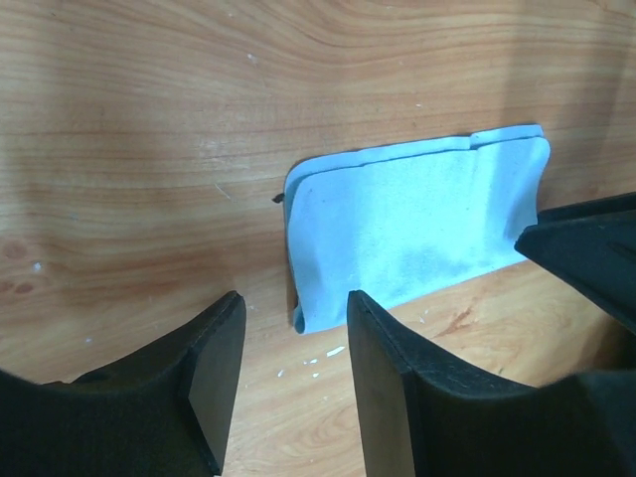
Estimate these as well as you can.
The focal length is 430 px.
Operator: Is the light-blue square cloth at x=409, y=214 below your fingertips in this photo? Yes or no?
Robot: No.
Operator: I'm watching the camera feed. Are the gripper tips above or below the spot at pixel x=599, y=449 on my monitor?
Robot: The gripper tips appear above the spot at pixel x=599, y=449 in the picture.
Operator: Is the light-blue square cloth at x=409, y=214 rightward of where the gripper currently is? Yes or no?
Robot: yes
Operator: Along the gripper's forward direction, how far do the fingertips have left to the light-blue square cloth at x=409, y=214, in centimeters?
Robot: Roughly 4.2 centimeters ahead of the tips.
